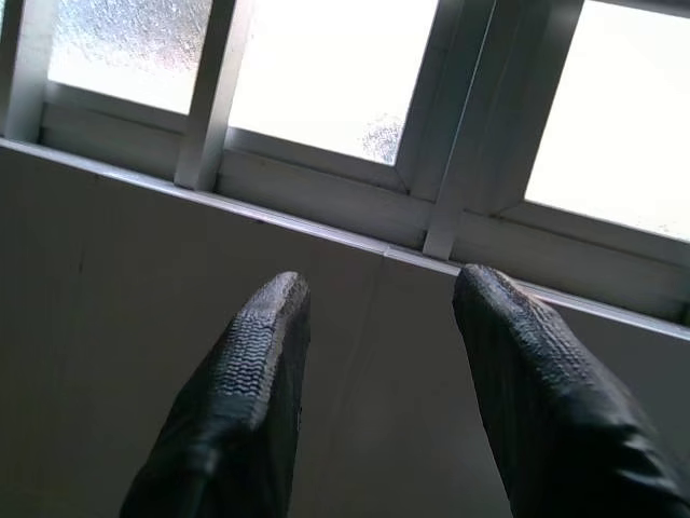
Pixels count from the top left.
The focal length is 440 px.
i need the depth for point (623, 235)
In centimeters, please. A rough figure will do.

approximately 30cm

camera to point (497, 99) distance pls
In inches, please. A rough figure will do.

approximately 12in

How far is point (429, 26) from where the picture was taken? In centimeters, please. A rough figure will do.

approximately 33cm

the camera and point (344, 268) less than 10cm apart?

no

